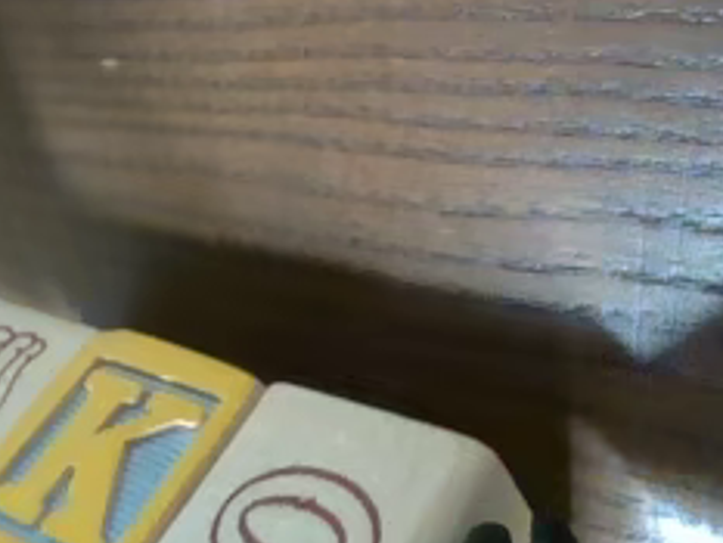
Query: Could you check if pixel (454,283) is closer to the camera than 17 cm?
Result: Yes.
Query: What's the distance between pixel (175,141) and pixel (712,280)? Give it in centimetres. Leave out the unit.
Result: 7.9
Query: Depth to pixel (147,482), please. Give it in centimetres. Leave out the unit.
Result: 10.7
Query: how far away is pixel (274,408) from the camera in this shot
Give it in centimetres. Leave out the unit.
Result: 10.7
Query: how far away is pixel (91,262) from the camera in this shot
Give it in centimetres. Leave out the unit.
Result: 16.4
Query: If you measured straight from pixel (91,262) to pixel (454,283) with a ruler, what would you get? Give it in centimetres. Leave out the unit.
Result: 7.2
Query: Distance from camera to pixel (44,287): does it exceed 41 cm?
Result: No.
